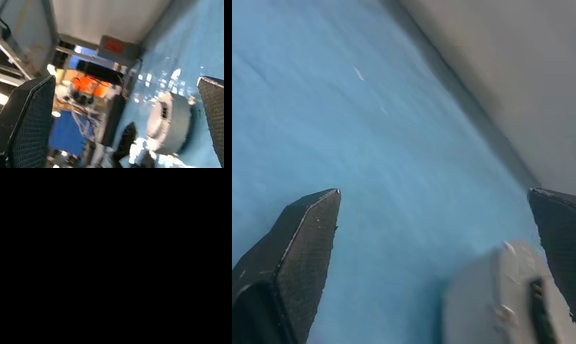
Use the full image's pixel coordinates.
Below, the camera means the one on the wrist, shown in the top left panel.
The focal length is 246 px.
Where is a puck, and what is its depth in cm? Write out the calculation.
Pixel: (171, 119)
Edge pixels: (160, 153), (177, 95)
Span in pixels = sqrt((177 - 160)^2 + (153 - 95)^2) = 60 px
Real span ≈ 8.7 cm
Distance from the camera = focal length * real span / span in pixels = 246 * 8.7 / 60 = 35.7 cm
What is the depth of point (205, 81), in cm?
9.9
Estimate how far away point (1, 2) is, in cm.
51.9
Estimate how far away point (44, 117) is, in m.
0.088
